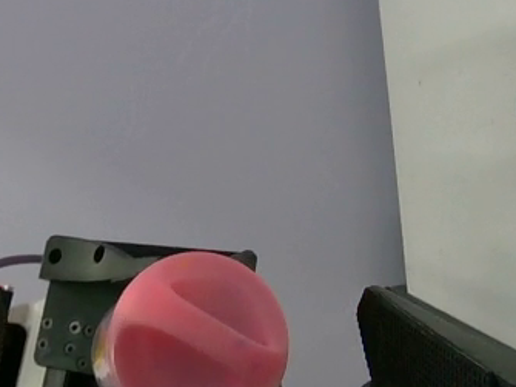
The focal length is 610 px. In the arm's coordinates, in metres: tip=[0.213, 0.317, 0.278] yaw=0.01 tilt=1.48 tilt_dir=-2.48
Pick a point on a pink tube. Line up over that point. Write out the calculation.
Pink tube: pixel (199, 343)
Spot straight below the gripper: right of the image
Gap right in the image ≈ 0.010 m (measured parallel to the ground, though from here the point appears left of the landing spot)
Gap up in the image ≈ 0.015 m
Image right, in the arm's axes = (cos(yaw), sin(yaw)) = (cos(0.01), sin(0.01)) = (1.000, 0.010)
Image up, in the arm's axes = (-sin(yaw), cos(yaw)) = (-0.010, 1.000)
Move = gap right × image right + gap up × image up = 0.010 × (1.000, 0.010) + 0.015 × (-0.010, 1.000) = (0.010, 0.015) m
Goal = tip + move = (0.213, 0.317) + (0.010, 0.015) = (0.223, 0.332) m
Distance to move = √(0.010² + 0.015²) = 0.018 m
Lined up before the move (within 0.02 m)? 0.018 < 0.02, so yes
